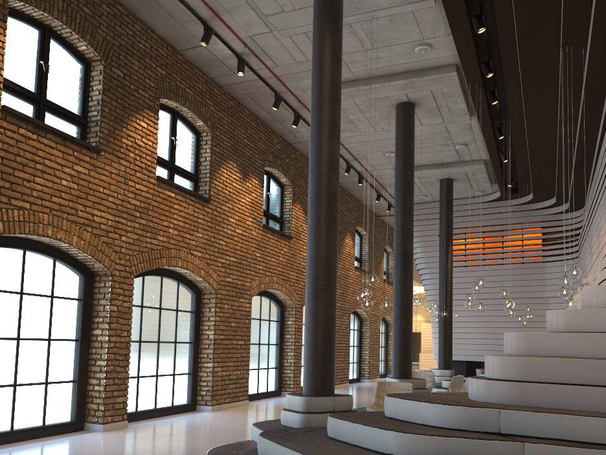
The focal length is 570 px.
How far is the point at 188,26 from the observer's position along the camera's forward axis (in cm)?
925

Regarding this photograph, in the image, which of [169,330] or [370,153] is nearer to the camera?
[169,330]

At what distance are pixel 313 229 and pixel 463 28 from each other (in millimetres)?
4146

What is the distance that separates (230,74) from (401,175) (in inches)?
145

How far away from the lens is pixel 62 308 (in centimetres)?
761

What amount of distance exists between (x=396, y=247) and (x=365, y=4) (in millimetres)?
4405

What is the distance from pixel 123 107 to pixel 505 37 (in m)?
5.79

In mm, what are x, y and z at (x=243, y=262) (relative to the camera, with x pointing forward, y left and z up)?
(11687, 1216, -727)

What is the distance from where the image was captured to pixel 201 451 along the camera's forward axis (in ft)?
21.2

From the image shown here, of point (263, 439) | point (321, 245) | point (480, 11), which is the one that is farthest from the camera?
point (480, 11)

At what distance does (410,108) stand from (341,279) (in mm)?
7226

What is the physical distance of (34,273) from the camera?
23.8 feet

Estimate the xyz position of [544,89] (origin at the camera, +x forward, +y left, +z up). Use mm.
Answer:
(10227, -4146, 2340)

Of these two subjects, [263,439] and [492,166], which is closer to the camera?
[263,439]

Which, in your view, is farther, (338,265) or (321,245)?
(338,265)

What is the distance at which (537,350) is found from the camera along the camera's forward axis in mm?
4123

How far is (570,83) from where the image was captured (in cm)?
957

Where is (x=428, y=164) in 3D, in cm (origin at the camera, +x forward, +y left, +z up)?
(1553, -335, 165)

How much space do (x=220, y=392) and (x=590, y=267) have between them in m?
8.19

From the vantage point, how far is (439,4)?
8.54 meters

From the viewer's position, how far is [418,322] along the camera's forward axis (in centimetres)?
3943

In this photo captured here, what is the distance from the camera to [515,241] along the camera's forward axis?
713 inches

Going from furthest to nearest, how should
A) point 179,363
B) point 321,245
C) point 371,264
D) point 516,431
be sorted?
1. point 371,264
2. point 179,363
3. point 321,245
4. point 516,431
